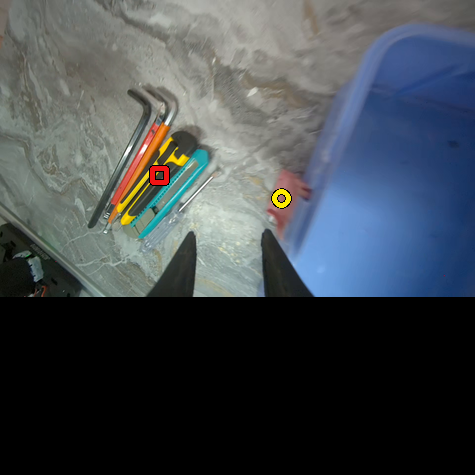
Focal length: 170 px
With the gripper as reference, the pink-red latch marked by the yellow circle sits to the right.
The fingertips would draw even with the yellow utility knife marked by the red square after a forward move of 10.5 centimetres.
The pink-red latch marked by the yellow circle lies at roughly 17.2 centimetres from the camera.
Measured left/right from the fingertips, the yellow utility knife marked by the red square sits 7.9 centimetres left.
